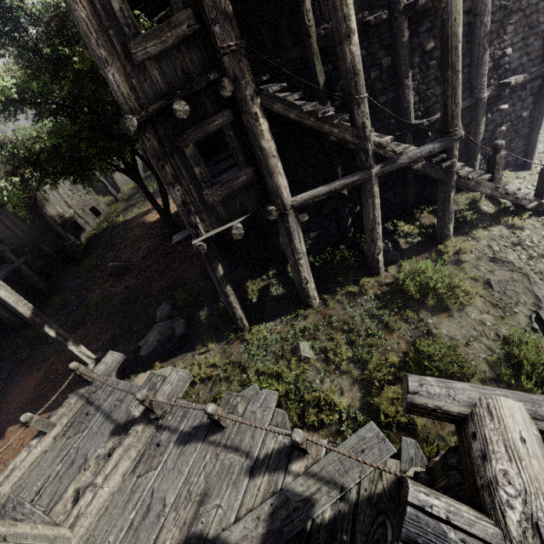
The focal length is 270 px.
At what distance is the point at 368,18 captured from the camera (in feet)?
22.7

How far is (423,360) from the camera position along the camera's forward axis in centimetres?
611

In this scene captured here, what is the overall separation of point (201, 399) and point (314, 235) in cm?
650

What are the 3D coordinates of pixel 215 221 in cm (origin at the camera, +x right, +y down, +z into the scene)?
(-141, -126, 678)

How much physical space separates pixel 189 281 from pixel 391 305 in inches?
323

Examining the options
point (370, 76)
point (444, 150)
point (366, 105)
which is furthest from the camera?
point (370, 76)

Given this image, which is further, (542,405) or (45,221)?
(45,221)

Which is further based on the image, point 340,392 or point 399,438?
point 340,392

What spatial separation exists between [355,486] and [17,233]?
22032mm

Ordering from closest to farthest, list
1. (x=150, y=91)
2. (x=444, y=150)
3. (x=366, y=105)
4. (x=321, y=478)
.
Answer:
1. (x=321, y=478)
2. (x=150, y=91)
3. (x=366, y=105)
4. (x=444, y=150)

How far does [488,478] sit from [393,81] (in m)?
9.63

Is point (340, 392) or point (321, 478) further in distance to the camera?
point (340, 392)

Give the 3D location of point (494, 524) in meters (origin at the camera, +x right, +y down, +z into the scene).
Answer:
(1.11, 1.27, 1.36)

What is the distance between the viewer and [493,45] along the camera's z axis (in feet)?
26.3

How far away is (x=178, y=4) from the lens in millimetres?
4699

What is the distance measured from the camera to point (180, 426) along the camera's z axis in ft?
16.7

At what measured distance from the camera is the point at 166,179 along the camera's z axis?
19.7 ft

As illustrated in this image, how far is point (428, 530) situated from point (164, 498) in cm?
439

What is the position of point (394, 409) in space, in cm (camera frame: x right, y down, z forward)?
(262, 293, 580)

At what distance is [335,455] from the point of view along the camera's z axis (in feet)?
13.2

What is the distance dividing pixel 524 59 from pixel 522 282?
709 centimetres

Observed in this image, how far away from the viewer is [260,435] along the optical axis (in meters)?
4.59

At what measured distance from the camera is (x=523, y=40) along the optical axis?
8133 mm
